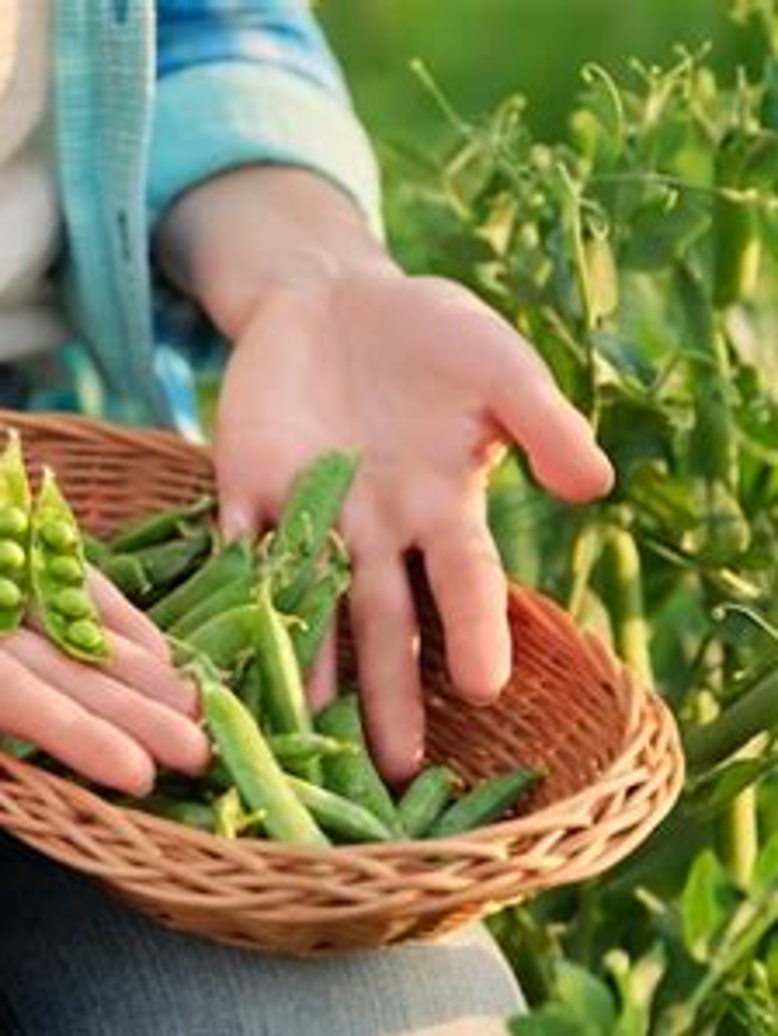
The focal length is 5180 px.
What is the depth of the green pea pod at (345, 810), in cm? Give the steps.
Opposite edges: (289, 784), (395, 835)
Actual span: about 3.5 cm
Apparent span = sqrt((395 - 289)^2 + (835 - 784)^2) = 118 px
Depth = focal length * actual span / apparent span = 5180 * 3.5 / 118 = 153.6 cm
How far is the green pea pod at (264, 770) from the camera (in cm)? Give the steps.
Opposite edges: (199, 666), (309, 846)
Actual span: about 6.3 cm
Apparent span = sqrt((309 - 199)^2 + (846 - 666)^2) = 211 px
Depth = focal length * actual span / apparent span = 5180 * 6.3 / 211 = 154.7 cm
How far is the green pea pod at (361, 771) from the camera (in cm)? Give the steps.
Opposite edges: (343, 693), (394, 834)
Actual span: about 4.6 cm
Apparent span = sqrt((394 - 343)^2 + (834 - 693)^2) = 150 px
Depth = focal length * actual span / apparent span = 5180 * 4.6 / 150 = 158.9 cm
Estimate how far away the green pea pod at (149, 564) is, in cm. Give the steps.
Opposite edges: (102, 571), (211, 543)
Actual span: about 3.7 cm
Apparent span = sqrt((211 - 102)^2 + (571 - 543)^2) = 113 px
Depth = focal length * actual span / apparent span = 5180 * 3.7 / 113 = 169.6 cm
